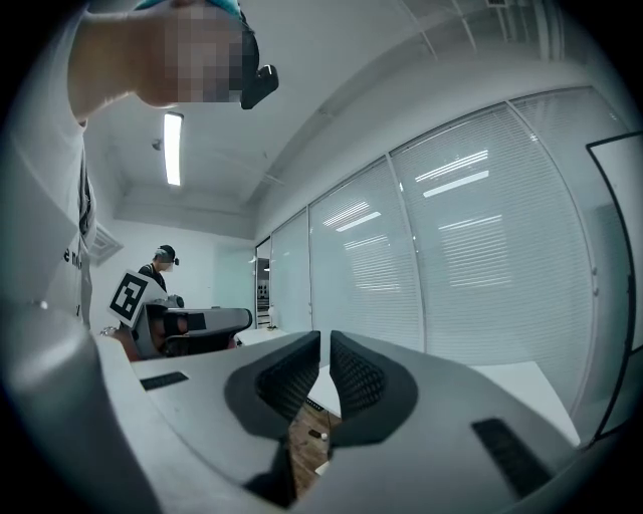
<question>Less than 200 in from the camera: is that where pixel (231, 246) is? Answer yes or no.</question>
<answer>Yes</answer>
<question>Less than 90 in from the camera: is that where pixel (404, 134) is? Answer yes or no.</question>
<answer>Yes</answer>
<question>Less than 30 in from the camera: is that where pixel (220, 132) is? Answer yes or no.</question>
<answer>No</answer>
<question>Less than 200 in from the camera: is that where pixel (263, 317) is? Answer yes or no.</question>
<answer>Yes</answer>
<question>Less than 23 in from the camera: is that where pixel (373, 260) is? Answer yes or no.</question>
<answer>No</answer>
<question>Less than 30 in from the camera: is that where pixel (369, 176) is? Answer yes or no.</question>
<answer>No</answer>
